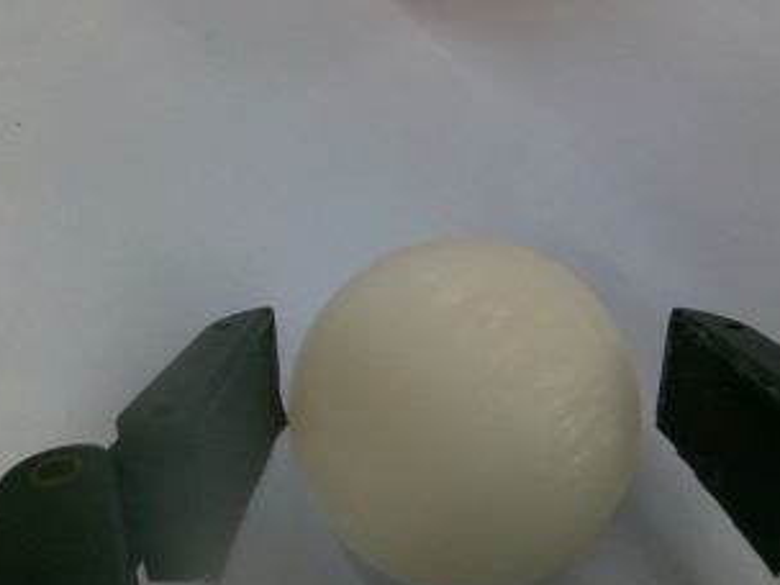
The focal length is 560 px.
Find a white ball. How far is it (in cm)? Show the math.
Position in the image: (463, 414)
Endpoints: (291, 415), (637, 415)
Size in the image = 637 - 291 = 346 px
Physical size: about 5.4 cm
Distance = focal length * physical size / size in the image = 560 * 5.4 / 346 = 8.7 cm
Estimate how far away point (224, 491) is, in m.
0.074
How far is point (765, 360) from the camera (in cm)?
7.6
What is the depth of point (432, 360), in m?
0.094
